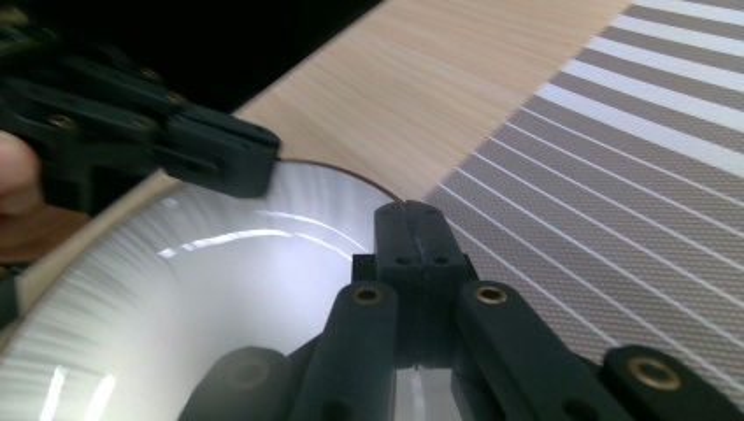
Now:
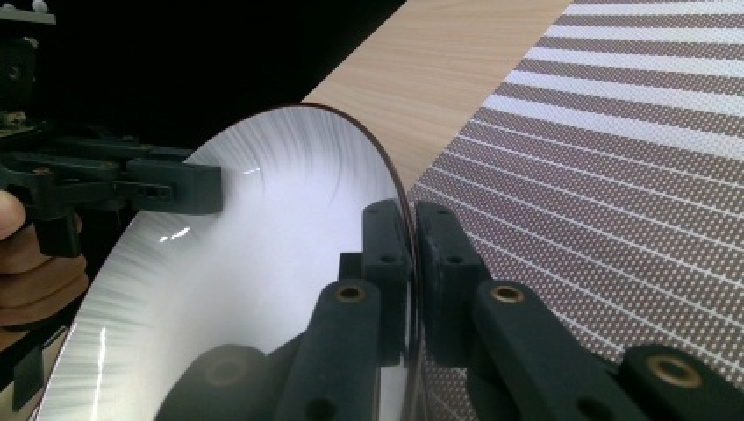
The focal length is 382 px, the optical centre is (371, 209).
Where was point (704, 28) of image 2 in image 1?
out of view
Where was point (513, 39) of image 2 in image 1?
[575, 20]
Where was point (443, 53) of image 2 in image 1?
[495, 21]
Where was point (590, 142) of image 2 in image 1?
[653, 153]
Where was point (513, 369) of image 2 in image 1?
on the gripper
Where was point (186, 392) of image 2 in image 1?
on the gripper
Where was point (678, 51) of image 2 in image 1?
out of view
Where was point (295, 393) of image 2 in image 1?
on the gripper
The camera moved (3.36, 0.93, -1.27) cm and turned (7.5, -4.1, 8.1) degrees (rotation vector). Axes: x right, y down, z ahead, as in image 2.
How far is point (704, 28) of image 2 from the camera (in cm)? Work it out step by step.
Same point in image 1: out of view, so can't triangulate
Estimated depth ≈ 18.7 cm
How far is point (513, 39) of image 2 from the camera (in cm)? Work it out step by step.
Same point in image 1: (575, 20)
Lens distortion: small
Without the rotation = (575, 20) rotated by (-7.5, 4.1, -8.1) degrees = (573, 45)
Disparity in x = 573 - 513 = 60 px
Pixels from centre = 573 - 371 = 202 px
Depth = (focal length × move right - pixels from centre × move ahead) / disparity = (382 × 3.36 - 202 × (-1.27)) / 60 = (1283.52 - (-256.54)) / 60 = 1540.06 / 60 = 25.7 cm
